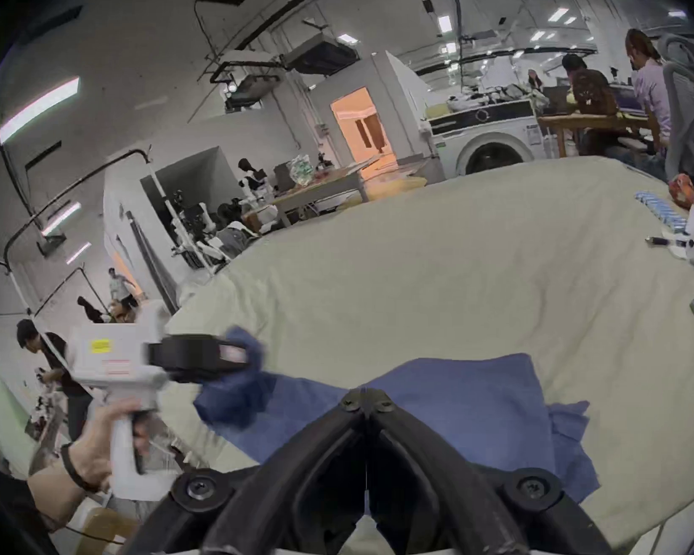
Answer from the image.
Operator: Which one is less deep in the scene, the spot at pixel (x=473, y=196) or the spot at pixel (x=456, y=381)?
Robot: spot at pixel (x=456, y=381)
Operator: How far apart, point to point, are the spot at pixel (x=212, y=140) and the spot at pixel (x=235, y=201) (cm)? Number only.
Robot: 158.2
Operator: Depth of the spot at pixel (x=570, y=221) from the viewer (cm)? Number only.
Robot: 32.8
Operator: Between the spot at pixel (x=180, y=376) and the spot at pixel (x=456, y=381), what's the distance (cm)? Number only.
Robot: 28.6
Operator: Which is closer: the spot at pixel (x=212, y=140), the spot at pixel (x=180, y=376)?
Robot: spot at pixel (x=180, y=376)
